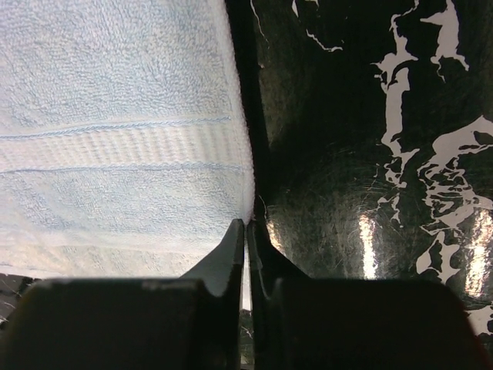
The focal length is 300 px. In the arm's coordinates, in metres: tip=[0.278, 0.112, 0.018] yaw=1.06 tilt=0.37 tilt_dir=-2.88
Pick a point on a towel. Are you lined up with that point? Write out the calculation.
Towel: at (127, 173)
Where the gripper would land: (251, 213)
Gap right in the picture: about -0.070 m
Gap up in the picture: about 0.015 m
Picture right, in the arm's axes = (cos(yaw), sin(yaw)) = (cos(1.06), sin(1.06)) = (0.489, 0.872)
Picture up, in the arm's axes = (-sin(yaw), cos(yaw)) = (-0.872, 0.489)
Move = gap right * picture right + gap up * picture up = -0.070 * (0.489, 0.872) + 0.015 * (-0.872, 0.489) = (-0.047, -0.054) m
New position = tip + move = (0.278, 0.112) + (-0.047, -0.054) = (0.231, 0.058) m
Distance to move = sqrt((-0.047)^2 + (-0.054)^2) = 0.072 m
Lined up (within 0.02 m)? 0.072 >= 0.02, so no
